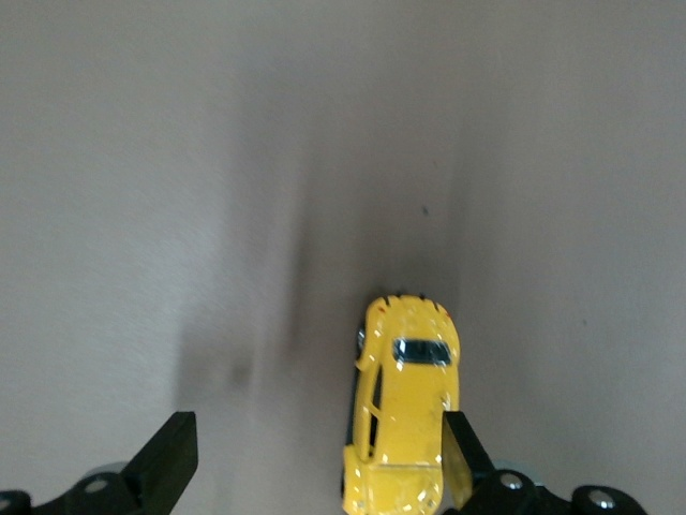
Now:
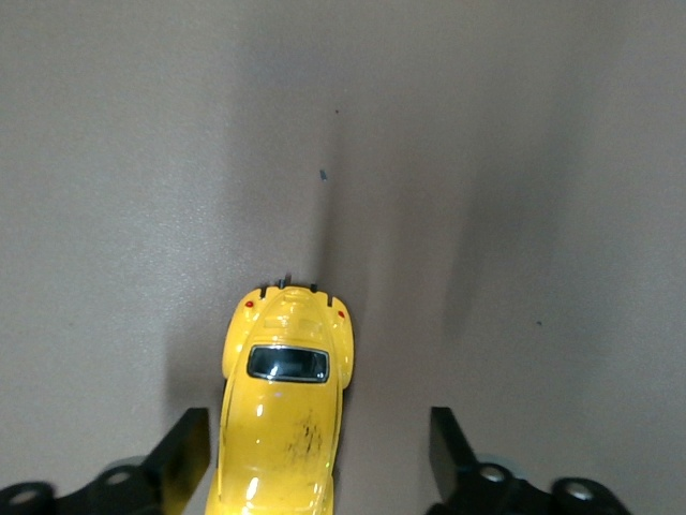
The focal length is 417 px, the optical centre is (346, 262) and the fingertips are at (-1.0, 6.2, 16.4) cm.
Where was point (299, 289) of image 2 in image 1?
[413, 297]
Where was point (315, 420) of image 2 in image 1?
[446, 392]
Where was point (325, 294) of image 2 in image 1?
[431, 301]
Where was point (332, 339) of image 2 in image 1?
[445, 333]
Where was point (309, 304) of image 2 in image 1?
[425, 308]
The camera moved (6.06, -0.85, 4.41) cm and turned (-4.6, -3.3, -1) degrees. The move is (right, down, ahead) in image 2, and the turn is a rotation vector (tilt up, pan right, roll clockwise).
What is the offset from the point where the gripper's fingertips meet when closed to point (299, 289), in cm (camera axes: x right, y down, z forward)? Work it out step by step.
Same point in image 1: (413, 297)
Lens distortion: small
Without the rotation = (413, 297) rotated by (4.6, 3.3, 1) degrees = (437, 265)
Disparity in x = 437 - 299 = 138 px
Pixels from centre = 437 - 346 = 91 px
Depth = (focal length · move right - pixels from centre · move ahead) / disparity = (417 · 6.06 - 91 · 4.41) / 138 = (2527.02 - 401.31) / 138 = 2125.71 / 138 = 15.4 cm
Right of the camera = (x - centre x) · depth / focal length = (299 - 346) · 15.4 / 417 = -1.7 cm
Down from the camera = (y - centre y) · depth / focal length = (289 - 262) · 15.4 / 417 = 1.0 cm
From the fingertips = (right, down, depth) - fingertips = (-1.7, 1.0, 15.4) - (-1.0, 6.2, 16.4) = (-0.7, -5.2, -1.0) cm
Would closing now pinch that exact spot? no
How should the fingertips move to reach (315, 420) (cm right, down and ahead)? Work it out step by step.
Same point in image 1: (446, 392)
Lens distortion: small
Without the rotation = (446, 392) rotated by (4.6, 3.3, 1) degrees = (467, 360)
Disparity in x = 467 - 315 = 152 px
Pixels from centre = 467 - 346 = 121 px
Depth = (focal length · move right - pixels from centre · move ahead) / disparity = (417 · 6.06 - 121 · 4.41) / 152 = (2527.02 - 533.61) / 152 = 1993.41 / 152 = 13.1 cm
Right of the camera = (x - centre x) · depth / focal length = (315 - 346) · 13.1 / 417 = -1.0 cm
Down from the camera = (y - centre y) · depth / focal length = (420 - 262) · 13.1 / 417 = 5.0 cm
From the fingertips = (right, down, depth) - fingertips = (-1.0, 5.0, 13.1) - (-1.0, 6.2, 16.4) = (0.0, -1.2, -3.3) cm
Would closing now pinch that exact spot? maybe
